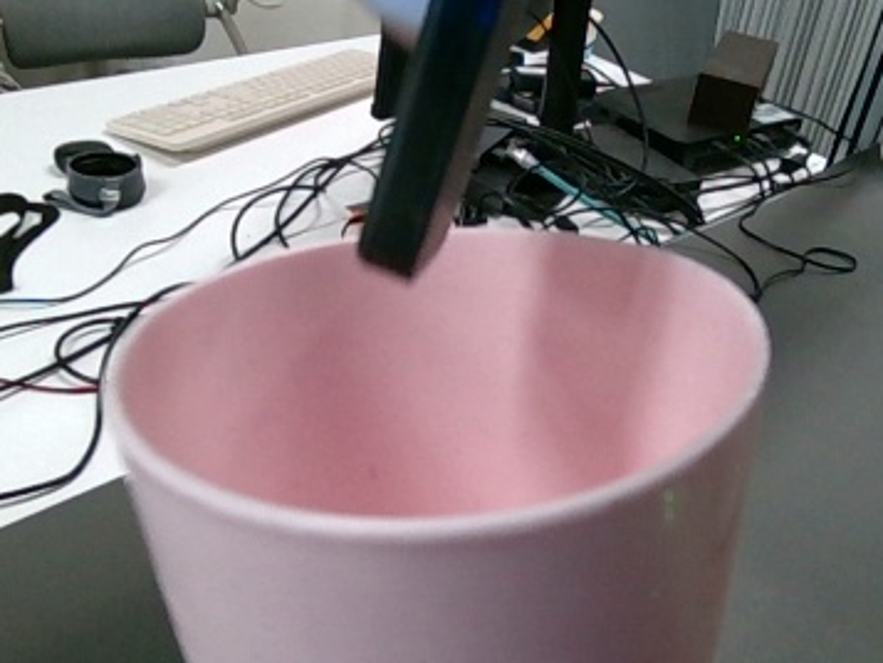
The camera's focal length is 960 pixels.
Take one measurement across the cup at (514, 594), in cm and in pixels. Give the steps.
Real size ≈ 5.4 cm
Endpoints: (164, 594), (723, 594)
Size in the image = 723 − 164 = 559 px
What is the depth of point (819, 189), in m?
1.258
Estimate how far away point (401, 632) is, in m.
0.077
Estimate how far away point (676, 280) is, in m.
0.123
